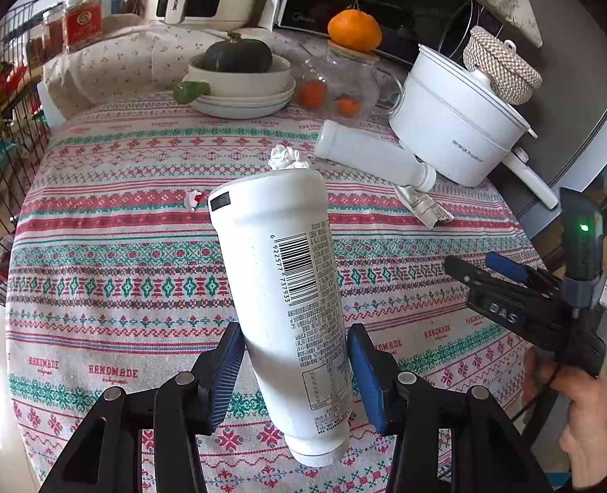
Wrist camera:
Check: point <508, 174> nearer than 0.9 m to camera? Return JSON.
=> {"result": true}
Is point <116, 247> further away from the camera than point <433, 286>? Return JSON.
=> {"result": false}
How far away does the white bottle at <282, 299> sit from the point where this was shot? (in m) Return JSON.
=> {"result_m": 0.085}
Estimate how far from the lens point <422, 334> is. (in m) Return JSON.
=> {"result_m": 0.219}
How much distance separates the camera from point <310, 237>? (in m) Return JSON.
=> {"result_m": 0.088}
